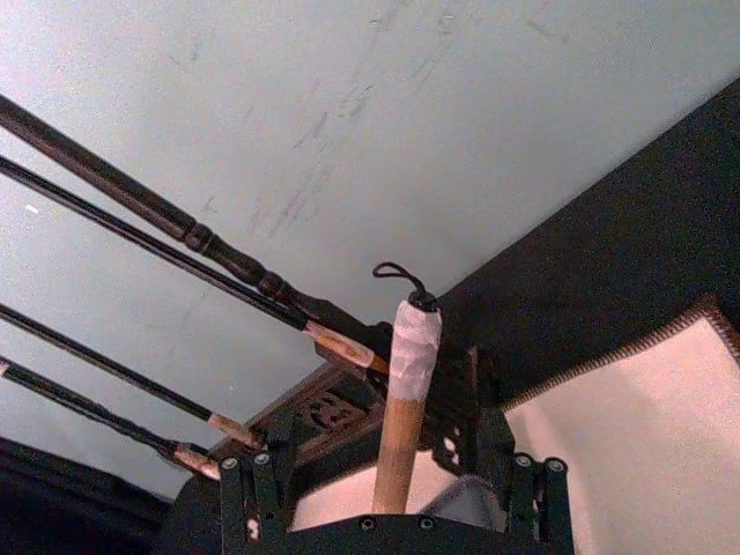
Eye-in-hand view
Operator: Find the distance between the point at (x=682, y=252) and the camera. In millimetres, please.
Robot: Roughly 232 millimetres
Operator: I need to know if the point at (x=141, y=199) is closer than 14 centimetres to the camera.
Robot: No
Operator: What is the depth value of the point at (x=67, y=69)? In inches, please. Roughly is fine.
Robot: Roughly 13 inches
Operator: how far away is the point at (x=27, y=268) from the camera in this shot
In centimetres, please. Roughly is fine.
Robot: Roughly 51 centimetres
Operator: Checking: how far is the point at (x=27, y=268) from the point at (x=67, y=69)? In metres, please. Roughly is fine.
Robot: Roughly 0.28 metres
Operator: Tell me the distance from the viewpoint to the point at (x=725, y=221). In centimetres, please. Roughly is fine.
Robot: Roughly 22 centimetres
